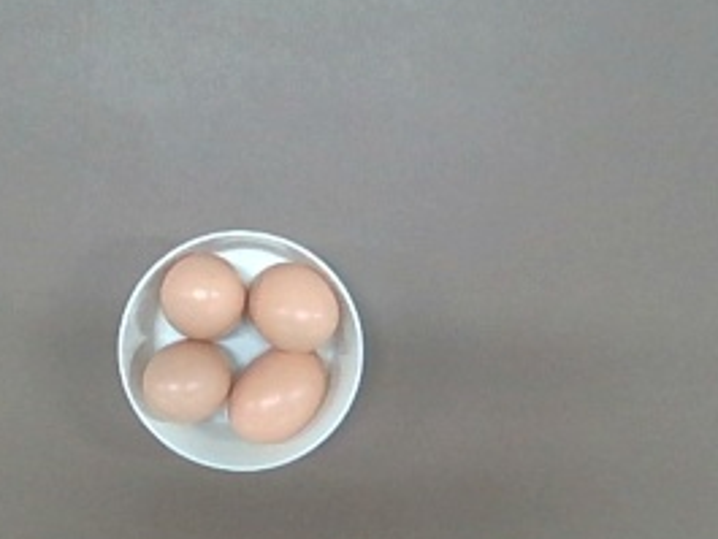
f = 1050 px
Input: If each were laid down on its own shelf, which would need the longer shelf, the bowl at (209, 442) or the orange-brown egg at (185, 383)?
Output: The bowl.
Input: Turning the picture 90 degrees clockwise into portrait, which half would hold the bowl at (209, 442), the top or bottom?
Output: Top.
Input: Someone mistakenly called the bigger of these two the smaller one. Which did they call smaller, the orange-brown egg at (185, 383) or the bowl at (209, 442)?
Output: The bowl.
